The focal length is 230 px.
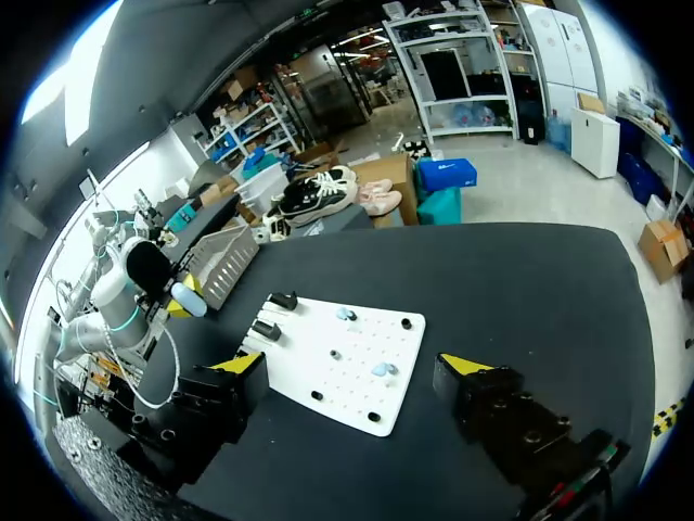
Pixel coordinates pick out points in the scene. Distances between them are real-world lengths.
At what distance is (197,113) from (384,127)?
4208 millimetres

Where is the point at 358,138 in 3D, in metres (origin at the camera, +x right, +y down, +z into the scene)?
(0.119, -2.404, 3.601)

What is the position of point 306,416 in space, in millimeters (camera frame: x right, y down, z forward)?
(-59, 187, 252)

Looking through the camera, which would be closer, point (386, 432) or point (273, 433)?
point (386, 432)

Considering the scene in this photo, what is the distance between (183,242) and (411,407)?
1.630 metres

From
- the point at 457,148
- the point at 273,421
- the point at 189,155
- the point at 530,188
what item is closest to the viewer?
the point at 273,421

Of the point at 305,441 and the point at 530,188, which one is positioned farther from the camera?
the point at 530,188

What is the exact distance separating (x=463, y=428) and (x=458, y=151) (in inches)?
108.93

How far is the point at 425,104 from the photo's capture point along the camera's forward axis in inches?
86.69

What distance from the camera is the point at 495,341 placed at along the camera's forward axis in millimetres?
222

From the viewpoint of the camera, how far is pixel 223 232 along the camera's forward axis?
2.100 ft

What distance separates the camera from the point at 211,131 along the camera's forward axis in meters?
3.356

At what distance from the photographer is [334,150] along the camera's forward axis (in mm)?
2544

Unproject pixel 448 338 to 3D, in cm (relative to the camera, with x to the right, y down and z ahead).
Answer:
(11.7, 7.9, 25.2)

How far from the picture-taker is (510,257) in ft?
0.924

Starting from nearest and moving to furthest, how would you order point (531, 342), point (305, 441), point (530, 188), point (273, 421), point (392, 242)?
point (531, 342) → point (305, 441) → point (273, 421) → point (392, 242) → point (530, 188)

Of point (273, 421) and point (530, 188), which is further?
point (530, 188)

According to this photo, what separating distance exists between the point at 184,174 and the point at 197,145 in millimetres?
720

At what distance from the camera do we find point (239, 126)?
3142mm

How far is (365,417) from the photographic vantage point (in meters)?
0.220

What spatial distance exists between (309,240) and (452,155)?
2317 millimetres

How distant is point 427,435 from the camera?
0.186 m

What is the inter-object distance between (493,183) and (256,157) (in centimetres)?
249.5
